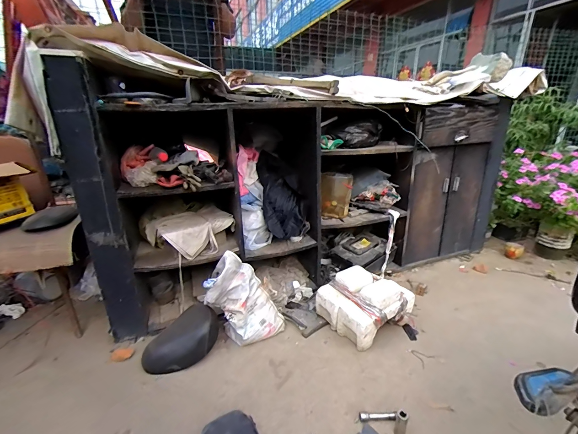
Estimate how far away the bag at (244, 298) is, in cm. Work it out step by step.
Opposite edges: (224, 253), (276, 335)
Physical size ≈ 37.3 cm
Apparent size = √((276 - 224)² + (335 - 253)²) = 97 px
Focal length ≈ 280 px
Depth = focal length × physical size / apparent size = 280 × 37.3 / 97 = 107.7 cm
